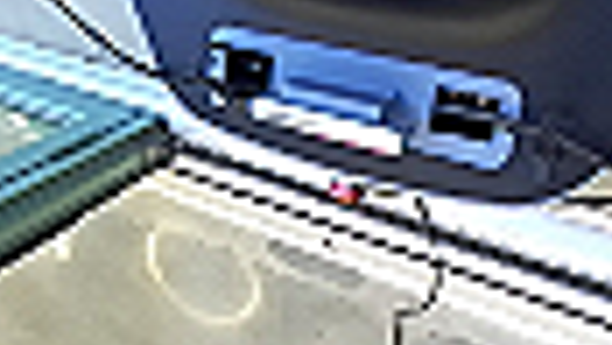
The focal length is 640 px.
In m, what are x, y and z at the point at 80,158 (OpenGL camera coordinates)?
(-0.339, 0.021, -0.967)

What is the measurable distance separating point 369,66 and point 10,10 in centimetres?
94.7

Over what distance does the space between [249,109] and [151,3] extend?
12.4 cm

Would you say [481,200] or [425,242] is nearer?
[481,200]

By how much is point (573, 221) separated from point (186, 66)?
440 millimetres

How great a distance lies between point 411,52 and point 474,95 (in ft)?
0.165

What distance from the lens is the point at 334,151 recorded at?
0.471 m

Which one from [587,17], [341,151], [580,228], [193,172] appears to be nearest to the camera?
[587,17]

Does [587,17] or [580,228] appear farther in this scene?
[580,228]

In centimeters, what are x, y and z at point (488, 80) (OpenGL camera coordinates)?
(11.4, 5.7, -39.8)

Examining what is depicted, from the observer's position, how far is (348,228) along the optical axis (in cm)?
87.6

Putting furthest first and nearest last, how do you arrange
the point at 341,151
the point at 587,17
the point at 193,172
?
the point at 193,172
the point at 341,151
the point at 587,17

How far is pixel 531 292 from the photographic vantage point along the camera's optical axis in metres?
0.737

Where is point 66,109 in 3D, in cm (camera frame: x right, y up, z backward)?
(-41.0, 10.8, -110.6)

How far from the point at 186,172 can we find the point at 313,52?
0.627 meters

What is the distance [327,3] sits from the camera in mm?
438

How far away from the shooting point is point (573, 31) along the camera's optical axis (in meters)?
0.370

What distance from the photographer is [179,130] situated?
1032mm

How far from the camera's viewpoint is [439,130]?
0.422m

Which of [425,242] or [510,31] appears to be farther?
[425,242]

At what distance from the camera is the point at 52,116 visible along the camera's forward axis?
111.5cm

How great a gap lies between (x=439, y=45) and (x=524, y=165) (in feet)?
0.307

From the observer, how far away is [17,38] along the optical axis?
118.4cm
